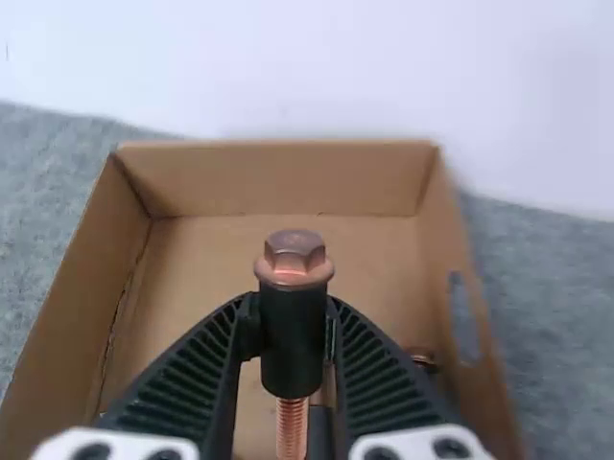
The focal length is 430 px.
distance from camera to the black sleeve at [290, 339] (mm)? 119mm from the camera.
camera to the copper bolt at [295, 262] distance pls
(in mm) Somewhere near 112mm.
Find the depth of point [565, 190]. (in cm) Around 30.0cm.
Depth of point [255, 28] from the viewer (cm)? It's 26.6cm away.
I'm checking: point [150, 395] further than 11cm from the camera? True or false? false
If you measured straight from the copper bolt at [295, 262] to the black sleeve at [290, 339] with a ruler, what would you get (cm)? roughly 2.3cm
